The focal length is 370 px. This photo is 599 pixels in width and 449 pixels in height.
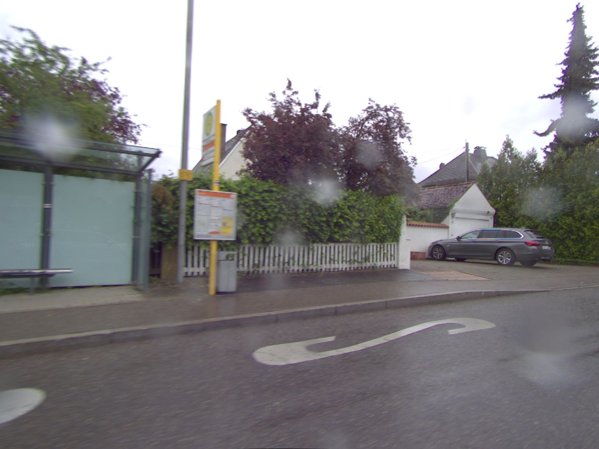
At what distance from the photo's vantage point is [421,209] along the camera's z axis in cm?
2033

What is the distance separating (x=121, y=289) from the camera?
6.76 m

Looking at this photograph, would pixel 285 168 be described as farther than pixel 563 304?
Yes

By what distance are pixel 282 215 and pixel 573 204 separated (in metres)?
16.1

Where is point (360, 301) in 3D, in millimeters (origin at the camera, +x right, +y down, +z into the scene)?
(1687, 2031, 10251)

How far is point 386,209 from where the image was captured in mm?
10506

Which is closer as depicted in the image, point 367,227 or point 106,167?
point 106,167

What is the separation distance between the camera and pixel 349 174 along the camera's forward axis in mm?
10487

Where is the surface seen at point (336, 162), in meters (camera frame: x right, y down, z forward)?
(0.97, -1.56, 9.79)

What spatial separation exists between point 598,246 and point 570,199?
2354mm

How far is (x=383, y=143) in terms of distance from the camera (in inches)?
438

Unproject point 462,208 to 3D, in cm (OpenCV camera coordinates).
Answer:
(849, -79, 1960)

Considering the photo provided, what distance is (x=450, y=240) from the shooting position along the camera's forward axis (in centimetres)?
1651

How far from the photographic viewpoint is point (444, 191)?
67.1 feet

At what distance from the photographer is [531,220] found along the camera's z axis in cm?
1911

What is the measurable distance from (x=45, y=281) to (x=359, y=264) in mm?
7314

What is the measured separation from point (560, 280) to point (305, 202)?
7623 millimetres

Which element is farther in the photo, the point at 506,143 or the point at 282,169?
the point at 506,143

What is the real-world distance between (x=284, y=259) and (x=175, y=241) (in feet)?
8.94

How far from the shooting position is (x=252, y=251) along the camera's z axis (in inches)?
348

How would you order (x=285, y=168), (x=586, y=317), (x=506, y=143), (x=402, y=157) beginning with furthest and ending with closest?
(x=506, y=143), (x=402, y=157), (x=285, y=168), (x=586, y=317)

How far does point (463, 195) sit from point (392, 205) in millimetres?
10855

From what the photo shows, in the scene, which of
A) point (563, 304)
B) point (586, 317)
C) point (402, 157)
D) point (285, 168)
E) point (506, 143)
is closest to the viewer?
point (586, 317)
